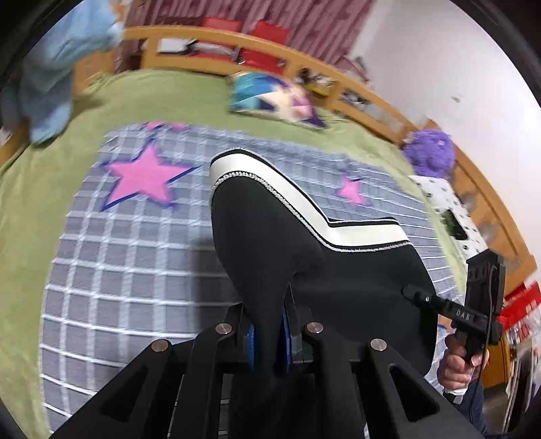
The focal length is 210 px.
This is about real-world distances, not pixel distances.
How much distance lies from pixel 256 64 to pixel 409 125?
1.249m

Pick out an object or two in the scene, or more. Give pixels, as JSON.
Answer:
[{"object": "bed", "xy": [31, 209]}, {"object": "pants", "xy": [270, 242]}]

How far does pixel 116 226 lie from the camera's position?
0.233 metres

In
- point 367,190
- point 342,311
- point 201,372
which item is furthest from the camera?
point 367,190

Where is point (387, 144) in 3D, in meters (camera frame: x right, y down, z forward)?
(0.807, -0.610, 1.126)

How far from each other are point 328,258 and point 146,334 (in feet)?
0.674

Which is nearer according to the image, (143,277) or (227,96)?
(143,277)

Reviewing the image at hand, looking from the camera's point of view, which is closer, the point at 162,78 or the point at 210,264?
the point at 210,264

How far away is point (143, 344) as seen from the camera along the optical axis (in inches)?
6.68

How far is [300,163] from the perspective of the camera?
452mm

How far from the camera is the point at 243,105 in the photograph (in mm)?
548

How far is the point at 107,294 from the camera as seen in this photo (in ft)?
0.600

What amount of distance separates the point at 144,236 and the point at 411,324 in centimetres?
36.5

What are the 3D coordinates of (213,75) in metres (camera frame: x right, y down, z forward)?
(-0.236, -0.704, 0.696)

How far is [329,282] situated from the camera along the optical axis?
0.181 meters

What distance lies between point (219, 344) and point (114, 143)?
424mm

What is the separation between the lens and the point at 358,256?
0.689 feet

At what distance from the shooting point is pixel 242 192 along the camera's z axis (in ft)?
0.450
